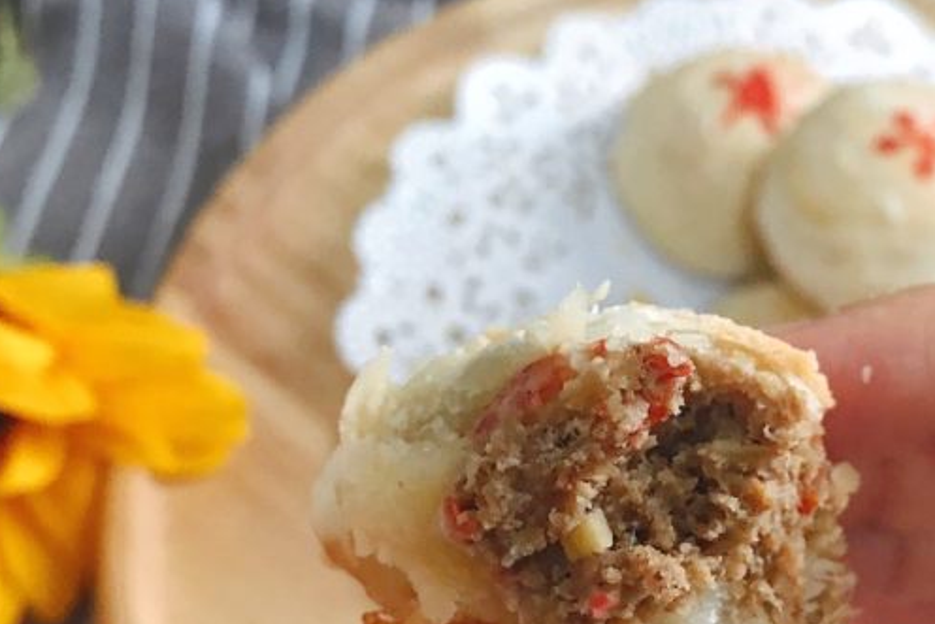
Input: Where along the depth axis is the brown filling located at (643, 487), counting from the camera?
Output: 24.0 cm.
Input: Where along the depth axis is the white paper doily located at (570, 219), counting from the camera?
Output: 35.3 cm.
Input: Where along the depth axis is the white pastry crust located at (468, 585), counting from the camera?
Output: 24.2 cm.
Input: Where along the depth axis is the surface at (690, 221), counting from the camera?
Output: 34.7 cm.
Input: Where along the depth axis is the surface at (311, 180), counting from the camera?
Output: 35.0 cm.
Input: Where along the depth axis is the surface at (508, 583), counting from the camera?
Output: 24.1 cm.
